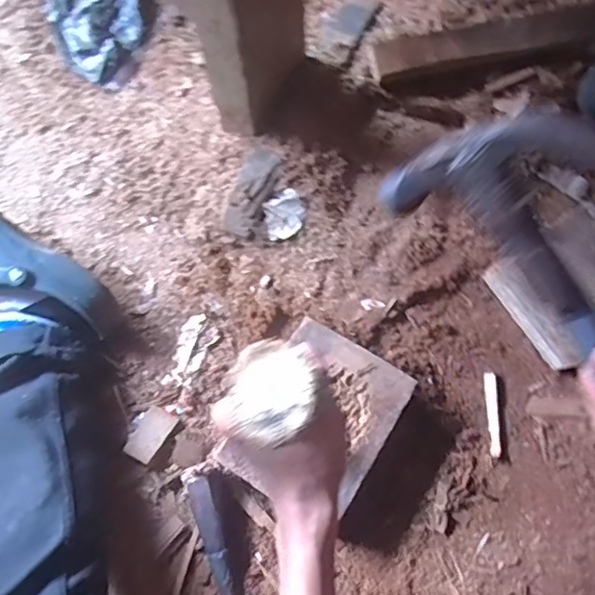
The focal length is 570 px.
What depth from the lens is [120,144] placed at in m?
0.773

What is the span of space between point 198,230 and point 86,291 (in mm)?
154

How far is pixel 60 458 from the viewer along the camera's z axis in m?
0.526

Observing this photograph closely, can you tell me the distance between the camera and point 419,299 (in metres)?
0.660

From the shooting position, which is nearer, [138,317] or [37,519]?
[37,519]

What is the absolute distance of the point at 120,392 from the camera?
2.132 feet

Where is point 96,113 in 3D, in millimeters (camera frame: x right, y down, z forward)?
(-279, -255, 796)

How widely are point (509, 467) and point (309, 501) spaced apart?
1.109ft

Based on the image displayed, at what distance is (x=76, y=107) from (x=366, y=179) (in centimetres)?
42.6

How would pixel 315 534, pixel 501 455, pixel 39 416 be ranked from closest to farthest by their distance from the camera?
pixel 315 534, pixel 39 416, pixel 501 455

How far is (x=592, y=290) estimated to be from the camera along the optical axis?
1.972ft

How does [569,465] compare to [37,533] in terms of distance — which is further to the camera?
[569,465]

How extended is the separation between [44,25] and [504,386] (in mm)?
815

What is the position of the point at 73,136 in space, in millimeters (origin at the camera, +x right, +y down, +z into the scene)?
(-309, -221, 791)

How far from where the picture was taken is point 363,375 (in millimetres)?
600

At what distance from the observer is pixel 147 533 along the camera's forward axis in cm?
58.9

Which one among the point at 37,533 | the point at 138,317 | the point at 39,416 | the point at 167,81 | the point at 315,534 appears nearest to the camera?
the point at 315,534

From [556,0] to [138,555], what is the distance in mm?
877

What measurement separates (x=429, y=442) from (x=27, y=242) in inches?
19.69

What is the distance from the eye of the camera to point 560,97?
750mm

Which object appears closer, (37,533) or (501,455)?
(37,533)

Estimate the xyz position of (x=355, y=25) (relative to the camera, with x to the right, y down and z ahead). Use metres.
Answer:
(0.078, -0.366, 0.774)

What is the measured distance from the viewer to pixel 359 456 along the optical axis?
0.573m
